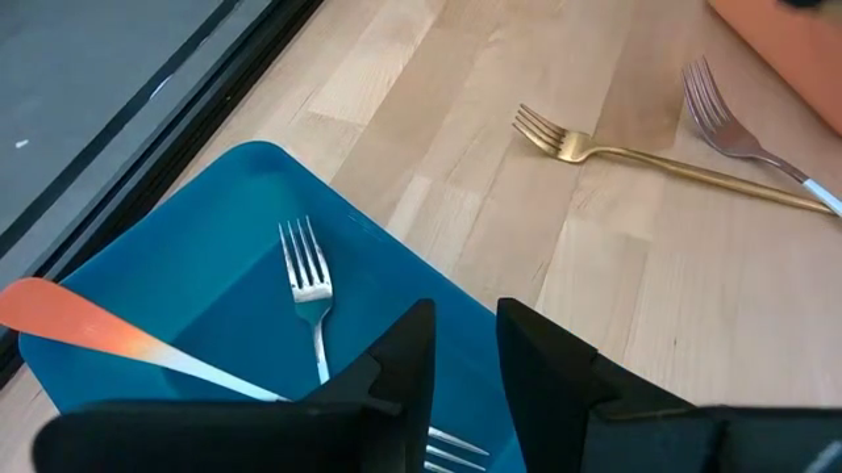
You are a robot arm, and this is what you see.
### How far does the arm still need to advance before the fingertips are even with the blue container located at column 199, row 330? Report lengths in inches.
4.0in

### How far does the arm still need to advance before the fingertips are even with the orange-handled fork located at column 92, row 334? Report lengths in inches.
1.9in

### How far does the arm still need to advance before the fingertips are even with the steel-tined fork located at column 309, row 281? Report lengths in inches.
4.5in

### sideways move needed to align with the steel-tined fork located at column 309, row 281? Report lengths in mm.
Left by 73mm

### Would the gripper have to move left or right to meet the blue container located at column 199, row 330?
Left

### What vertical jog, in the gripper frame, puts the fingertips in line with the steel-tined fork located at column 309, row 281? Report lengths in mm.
Down by 45mm

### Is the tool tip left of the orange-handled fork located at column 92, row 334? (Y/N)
N

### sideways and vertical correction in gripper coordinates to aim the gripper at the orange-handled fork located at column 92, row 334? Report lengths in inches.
Left by 5.6in, then down by 1.5in

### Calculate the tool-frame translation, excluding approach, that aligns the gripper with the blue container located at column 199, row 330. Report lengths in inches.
Left by 5.2in, then down by 2.7in

